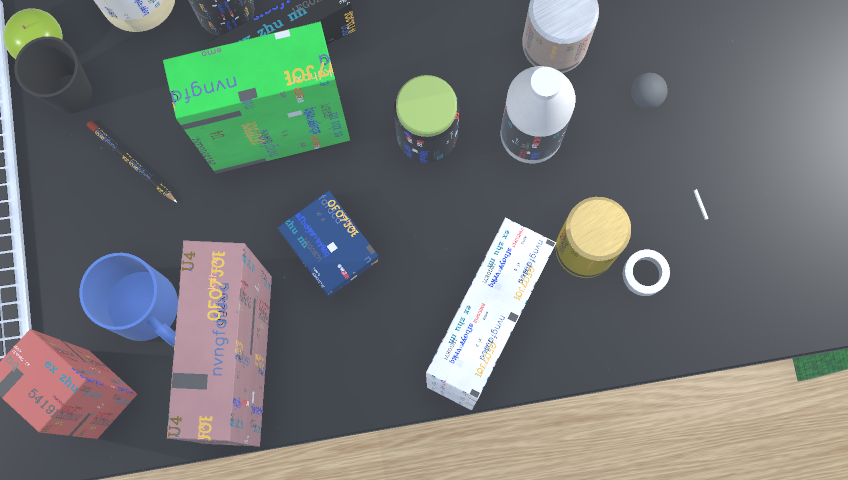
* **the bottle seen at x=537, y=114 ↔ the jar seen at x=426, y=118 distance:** 12 centimetres
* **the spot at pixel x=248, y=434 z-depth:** 128 centimetres
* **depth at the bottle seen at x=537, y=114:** 128 centimetres
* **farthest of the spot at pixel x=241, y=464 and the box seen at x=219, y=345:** the spot at pixel x=241, y=464
